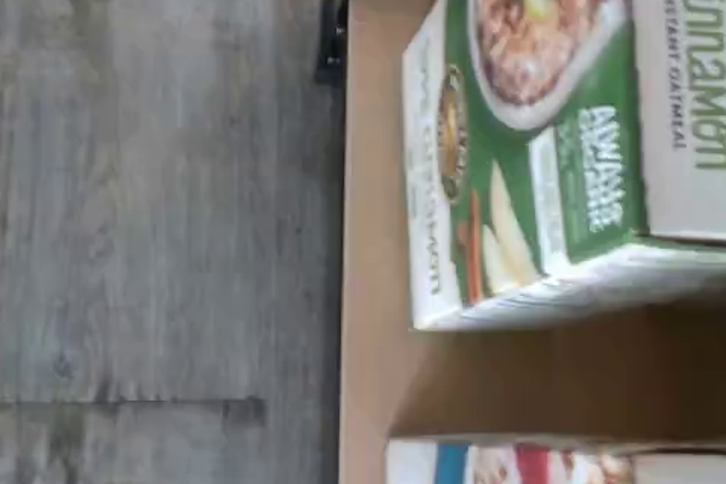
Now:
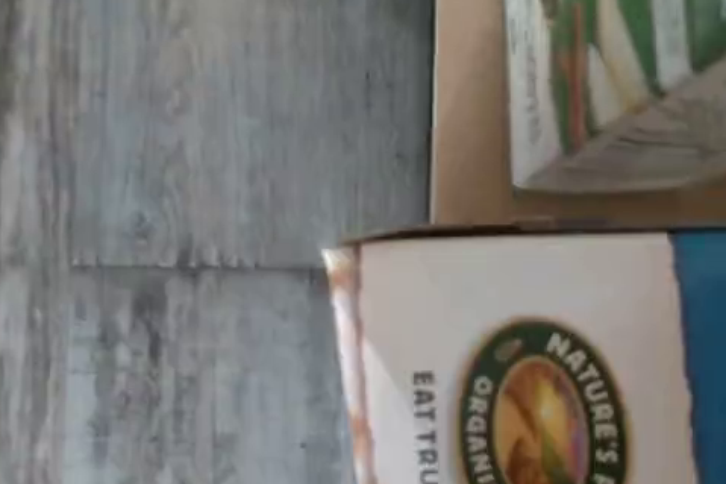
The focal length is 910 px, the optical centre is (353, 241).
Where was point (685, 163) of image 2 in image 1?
[560, 317]
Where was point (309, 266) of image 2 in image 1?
[225, 398]
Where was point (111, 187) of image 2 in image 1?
[34, 326]
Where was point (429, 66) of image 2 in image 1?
[333, 216]
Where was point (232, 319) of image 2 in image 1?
[149, 451]
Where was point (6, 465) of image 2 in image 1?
out of view
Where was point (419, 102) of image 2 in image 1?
[324, 248]
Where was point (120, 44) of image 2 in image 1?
[47, 193]
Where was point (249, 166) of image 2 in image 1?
[168, 305]
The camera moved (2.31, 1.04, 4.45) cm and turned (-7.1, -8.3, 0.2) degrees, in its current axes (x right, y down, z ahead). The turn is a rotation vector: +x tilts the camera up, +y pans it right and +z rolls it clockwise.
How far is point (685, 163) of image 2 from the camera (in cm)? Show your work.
Match in image 1: (560, 317)
Lens distortion: small
Corrected for the turn = (560, 317) rotated by (7.1, 8.3, -0.2) degrees = (704, 204)
Parallax in y = 204 - 163 = 41 px
Pixels from centre = 204 - 241 = -37 px
Depth = (focal length * move down - pixels from centre * move ahead) / parallax = (910 * 1.04 - (-37) * 4.45) / 41 = (946.4 - (-164.65)) / 41 = 1111.05 / 41 = 27.1 cm
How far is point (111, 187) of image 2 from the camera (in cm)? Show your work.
Match in image 1: (34, 326)
Lens distortion: small
Corrected for the turn = (34, 326) rotated by (7.1, 8.3, -0.2) degrees = (177, 213)
Parallax in x = 177 - 111 = 66 px
Pixels from centre = 177 - 353 = -176 px
Depth = (focal length * move right - pixels from centre * move ahead) / parallax = (910 * 2.31 - (-176) * 4.45) / 66 = (2102.1 - (-783.2)) / 66 = 2885.3 / 66 = 43.7 cm
